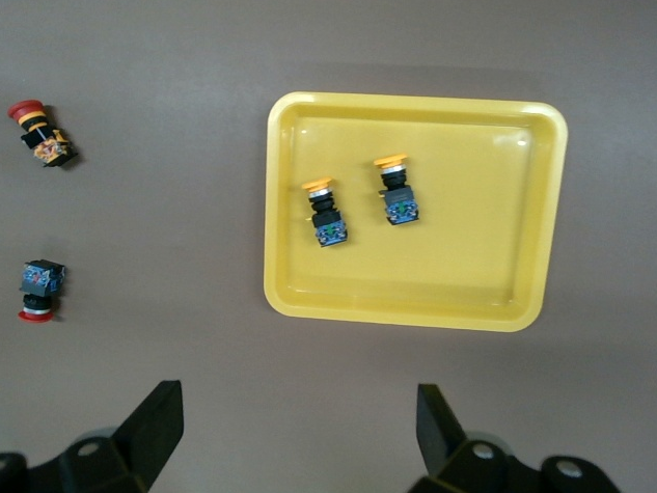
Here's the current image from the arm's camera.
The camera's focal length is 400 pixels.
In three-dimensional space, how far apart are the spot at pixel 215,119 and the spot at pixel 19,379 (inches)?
18.6 inches
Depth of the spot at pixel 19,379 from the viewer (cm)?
57.7 centimeters
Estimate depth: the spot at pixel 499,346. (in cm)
50.9 centimeters
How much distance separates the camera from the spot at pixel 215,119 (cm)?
49.2 centimeters
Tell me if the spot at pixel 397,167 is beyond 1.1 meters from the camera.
no
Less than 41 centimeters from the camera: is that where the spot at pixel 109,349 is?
no
